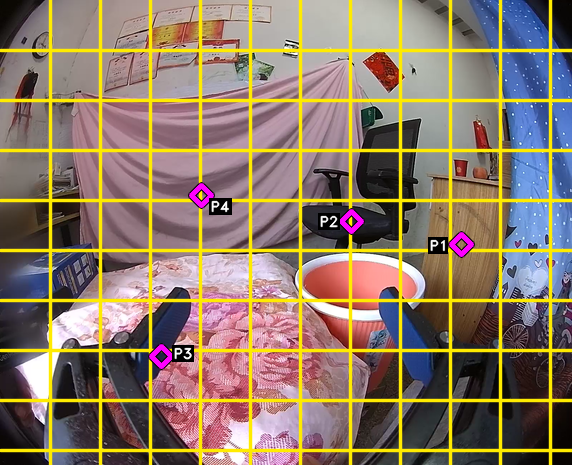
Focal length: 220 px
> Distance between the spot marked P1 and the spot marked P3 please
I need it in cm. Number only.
89
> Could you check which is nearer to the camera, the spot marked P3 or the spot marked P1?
spot marked P3
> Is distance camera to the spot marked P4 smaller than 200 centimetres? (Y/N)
Y
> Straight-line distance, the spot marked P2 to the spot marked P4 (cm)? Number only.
80
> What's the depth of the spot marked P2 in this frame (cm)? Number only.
80
